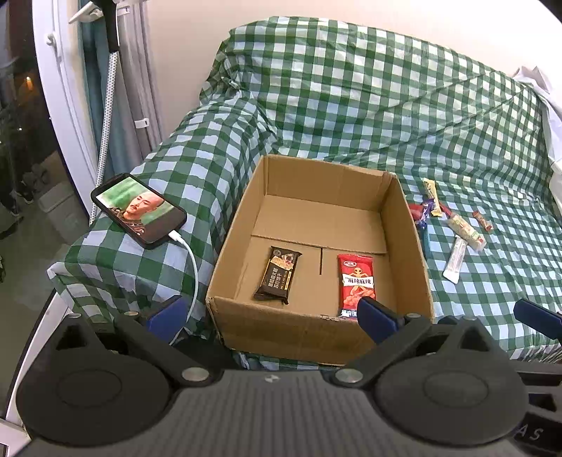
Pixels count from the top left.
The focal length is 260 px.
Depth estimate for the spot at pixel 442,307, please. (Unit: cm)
40.2 cm.
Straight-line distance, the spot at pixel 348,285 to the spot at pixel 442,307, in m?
0.200 m.
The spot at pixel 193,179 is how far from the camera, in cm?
41.0 cm.
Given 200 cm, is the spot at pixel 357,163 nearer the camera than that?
Yes.
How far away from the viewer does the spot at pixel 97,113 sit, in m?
0.686 m.
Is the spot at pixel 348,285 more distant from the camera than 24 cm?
Yes.
